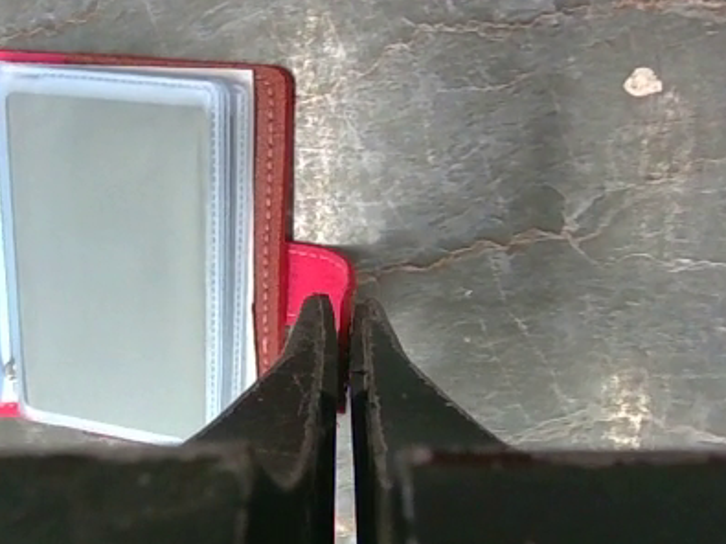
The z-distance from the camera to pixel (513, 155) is 6.3 in.
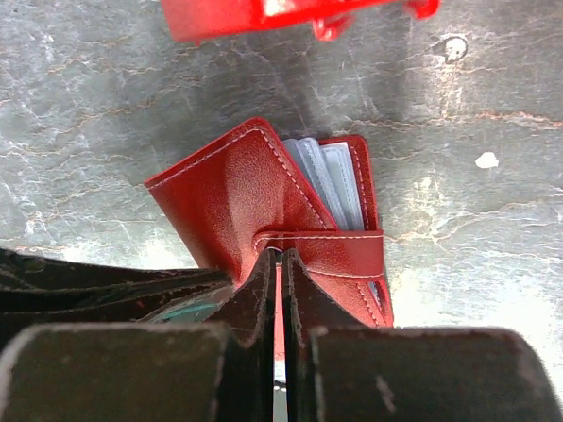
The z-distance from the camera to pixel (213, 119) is 5.8 in.
